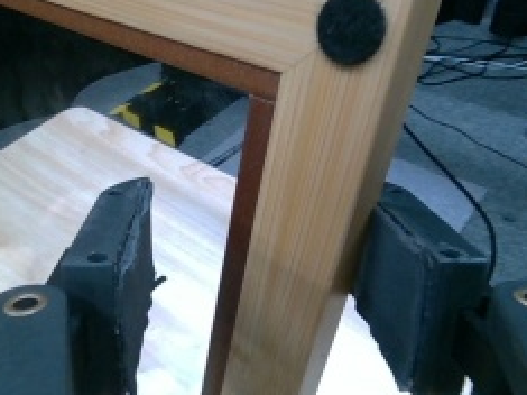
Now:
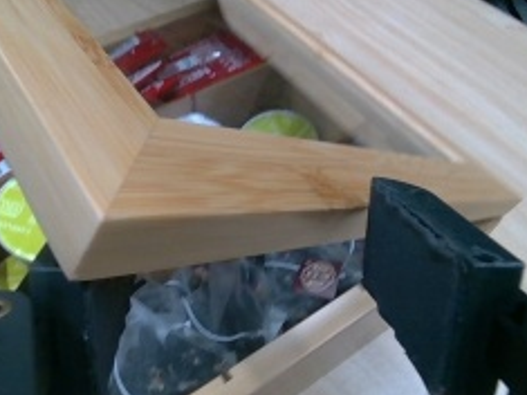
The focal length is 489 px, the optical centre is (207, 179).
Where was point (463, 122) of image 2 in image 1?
hidden
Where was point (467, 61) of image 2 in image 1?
hidden
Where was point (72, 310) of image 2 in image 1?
on the gripper
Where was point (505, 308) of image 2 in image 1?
on the gripper
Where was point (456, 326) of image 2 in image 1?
on the gripper
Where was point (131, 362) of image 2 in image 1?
out of view
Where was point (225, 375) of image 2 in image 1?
out of view
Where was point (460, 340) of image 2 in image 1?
on the gripper
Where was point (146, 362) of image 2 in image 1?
out of view
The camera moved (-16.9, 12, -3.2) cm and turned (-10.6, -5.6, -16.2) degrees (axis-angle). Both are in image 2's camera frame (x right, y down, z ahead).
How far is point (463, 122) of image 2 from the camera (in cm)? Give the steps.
Match in image 1: hidden, so can't triangulate
Depth by eye ≈ 36.9 cm
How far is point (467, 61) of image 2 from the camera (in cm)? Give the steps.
Match in image 1: hidden, so can't triangulate
Depth by eye ≈ 41.4 cm
